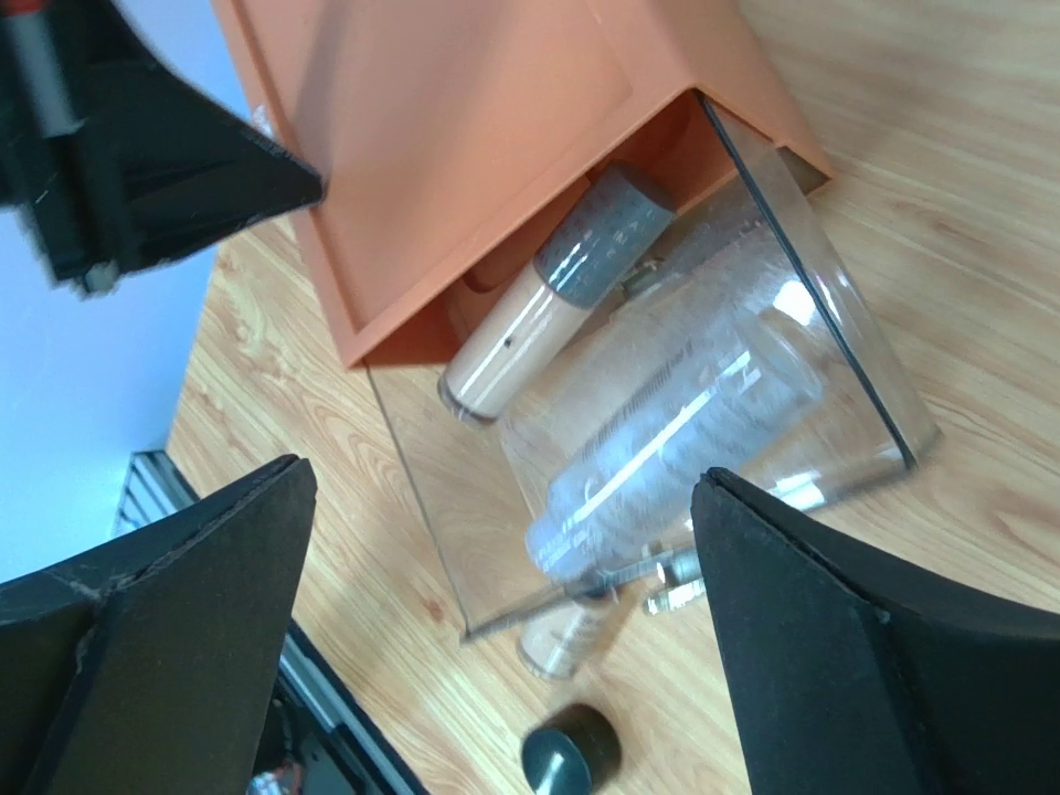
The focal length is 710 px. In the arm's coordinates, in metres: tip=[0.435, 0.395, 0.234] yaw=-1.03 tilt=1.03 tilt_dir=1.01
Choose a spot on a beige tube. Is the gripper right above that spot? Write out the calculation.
Beige tube: pixel (518, 340)
Going straight down, the gripper lands at: (697, 444)
Offset right in the picture ≈ -0.064 m
Offset up in the picture ≈ 0.036 m
Picture right, in the arm's axes = (cos(yaw), sin(yaw)) = (cos(-1.03), sin(-1.03)) = (0.515, -0.857)
Picture up, in the arm's axes = (-sin(yaw), cos(yaw)) = (0.857, 0.515)
Move = offset right × picture right + offset up × picture up = -0.064 × (0.515, -0.857) + 0.036 × (0.857, 0.515) = (-0.002, 0.073) m
New position = tip + move = (0.435, 0.395) + (-0.002, 0.073) = (0.433, 0.468) m
Distance to move = √((-0.002)² + 0.073²) = 0.073 m
Lined up (within 0.02 m)? 0.073 ≥ 0.02, so no
